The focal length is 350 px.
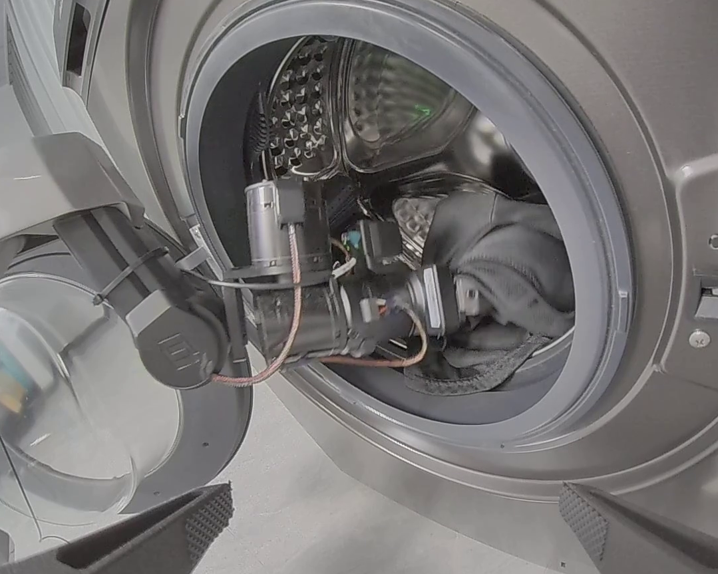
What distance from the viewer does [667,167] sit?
0.266 ft

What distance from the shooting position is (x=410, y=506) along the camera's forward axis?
50.6cm

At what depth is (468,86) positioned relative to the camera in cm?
10.5

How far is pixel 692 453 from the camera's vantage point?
0.117 meters

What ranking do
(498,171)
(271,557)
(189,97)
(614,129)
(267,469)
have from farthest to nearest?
(267,469)
(271,557)
(498,171)
(189,97)
(614,129)

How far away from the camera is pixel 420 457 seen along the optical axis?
327mm

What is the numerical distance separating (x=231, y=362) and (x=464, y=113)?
1.208ft

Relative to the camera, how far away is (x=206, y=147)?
0.771 ft

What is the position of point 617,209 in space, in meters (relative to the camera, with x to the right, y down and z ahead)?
(0.085, -0.028, 0.096)

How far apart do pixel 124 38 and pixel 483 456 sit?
43.3 cm

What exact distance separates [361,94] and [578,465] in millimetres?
520

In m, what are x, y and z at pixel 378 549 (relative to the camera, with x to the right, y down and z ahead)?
(0.025, 0.433, 0.479)

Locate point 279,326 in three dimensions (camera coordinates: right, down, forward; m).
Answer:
(-0.050, 0.025, 0.214)

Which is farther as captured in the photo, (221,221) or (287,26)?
(221,221)

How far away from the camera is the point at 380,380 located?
34.2 cm

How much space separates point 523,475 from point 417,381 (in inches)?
5.17

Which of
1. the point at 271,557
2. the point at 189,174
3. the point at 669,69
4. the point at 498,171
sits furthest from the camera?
the point at 271,557

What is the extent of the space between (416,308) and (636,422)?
159 mm

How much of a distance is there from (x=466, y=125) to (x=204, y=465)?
0.541 meters

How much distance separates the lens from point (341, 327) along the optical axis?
230mm

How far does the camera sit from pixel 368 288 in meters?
0.241

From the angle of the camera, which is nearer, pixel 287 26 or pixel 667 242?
pixel 667 242

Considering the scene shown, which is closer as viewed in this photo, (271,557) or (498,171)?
(498,171)
